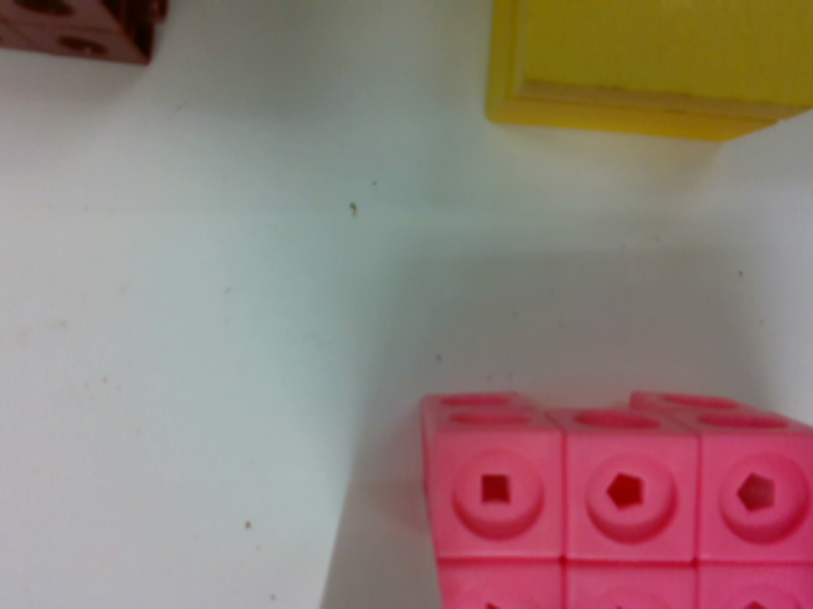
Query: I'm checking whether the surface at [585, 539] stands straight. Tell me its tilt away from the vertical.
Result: around 87°
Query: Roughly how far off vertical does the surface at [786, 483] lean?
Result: around 88°
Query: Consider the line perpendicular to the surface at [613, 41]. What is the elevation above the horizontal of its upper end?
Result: around 89°
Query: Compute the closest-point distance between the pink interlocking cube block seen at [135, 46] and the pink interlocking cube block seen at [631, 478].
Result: around 0.091m
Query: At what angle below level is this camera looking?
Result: around 85°
